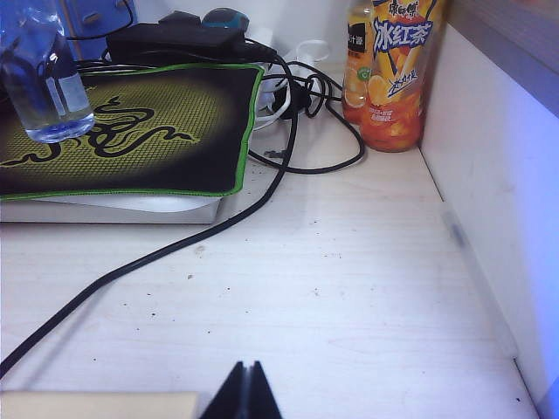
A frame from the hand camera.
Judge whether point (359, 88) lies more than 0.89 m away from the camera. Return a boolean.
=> False
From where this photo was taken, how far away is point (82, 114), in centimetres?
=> Roughly 34.2 cm.
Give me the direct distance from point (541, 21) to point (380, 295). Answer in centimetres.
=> Roughly 19.3 cm.
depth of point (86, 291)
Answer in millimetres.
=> Roughly 290 mm.
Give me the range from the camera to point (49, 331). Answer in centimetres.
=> Roughly 26.4 cm.
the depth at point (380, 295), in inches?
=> Roughly 11.1 in.
